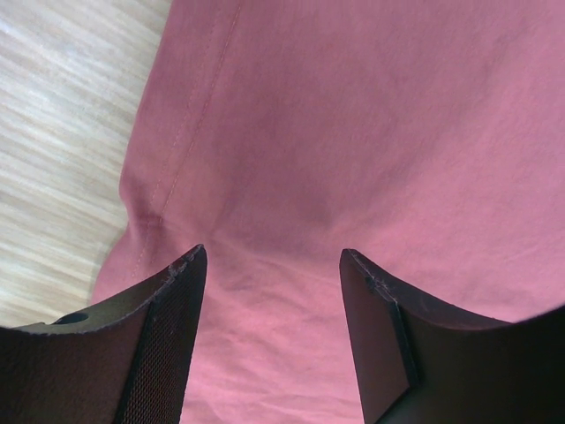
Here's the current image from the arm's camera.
The horizontal offset in the image from the tool tip to the red cloth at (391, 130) is 2.0 inches right.
The fingertips would draw level with the red cloth after a forward move of 1.6 inches.
